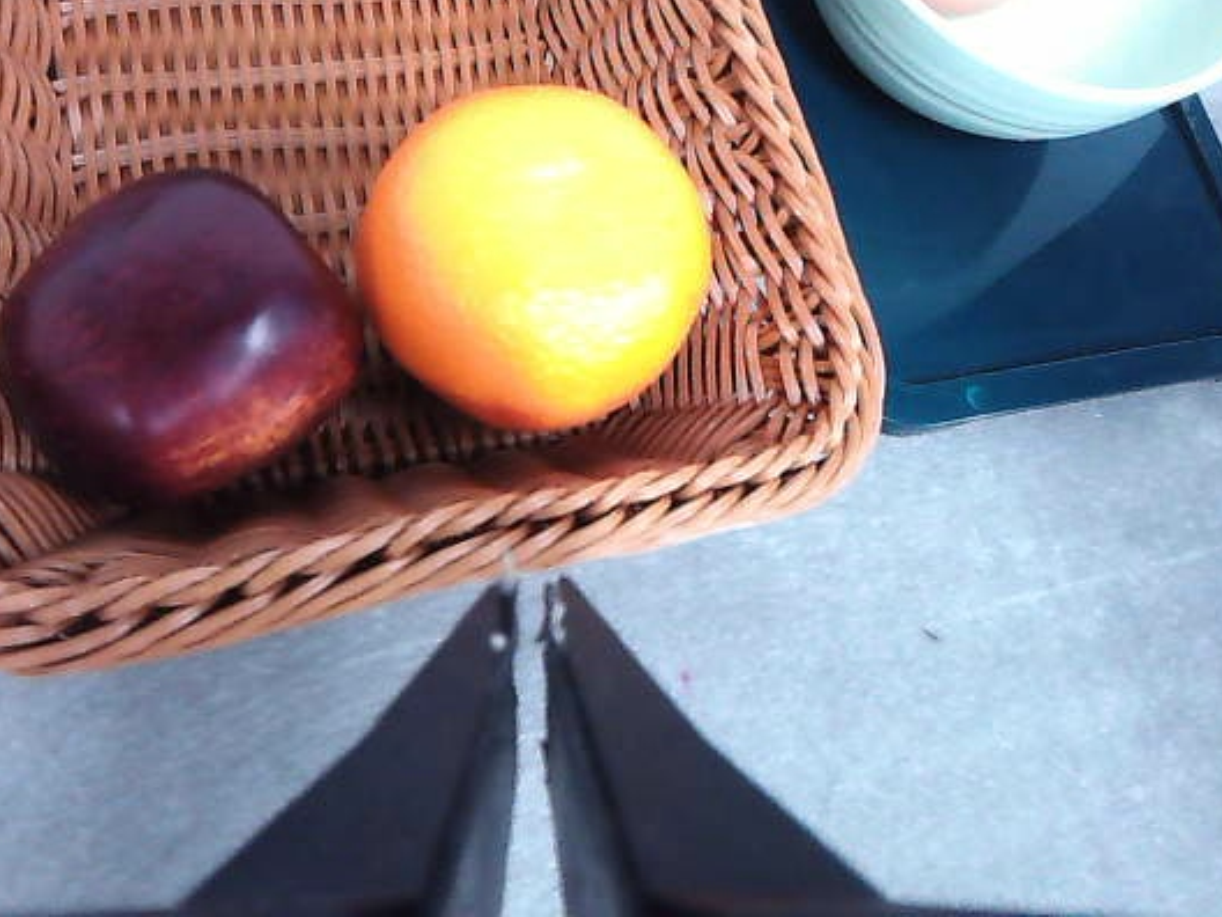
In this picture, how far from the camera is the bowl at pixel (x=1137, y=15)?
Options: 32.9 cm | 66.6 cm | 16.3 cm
32.9 cm
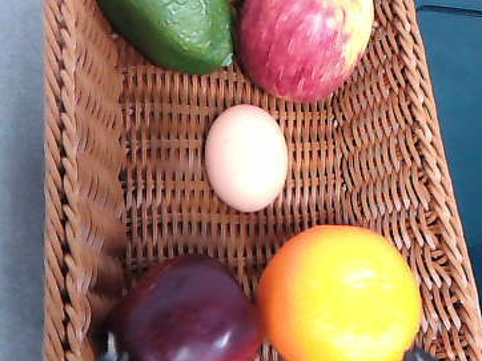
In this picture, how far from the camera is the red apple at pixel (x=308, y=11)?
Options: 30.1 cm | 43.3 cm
30.1 cm
